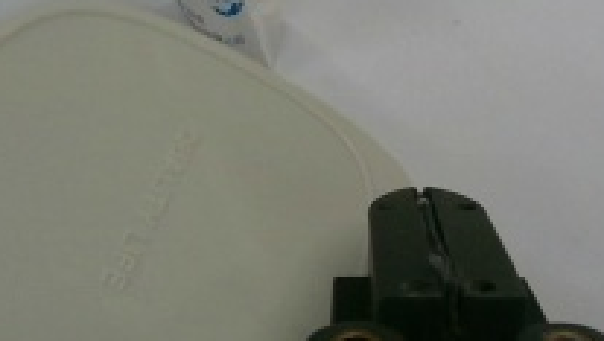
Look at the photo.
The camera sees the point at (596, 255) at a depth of 9.3 in.
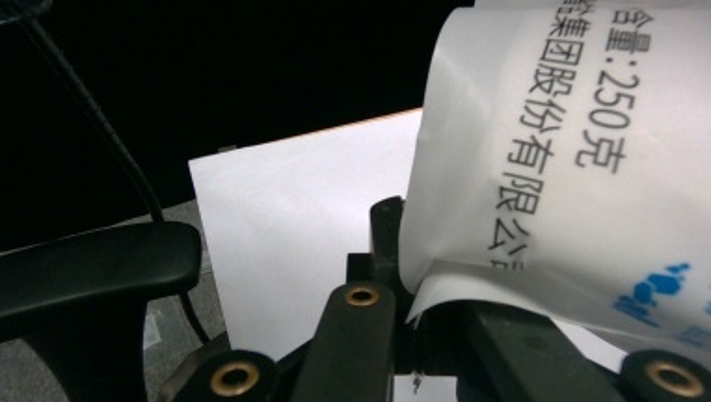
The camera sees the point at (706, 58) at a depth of 2.6 in.
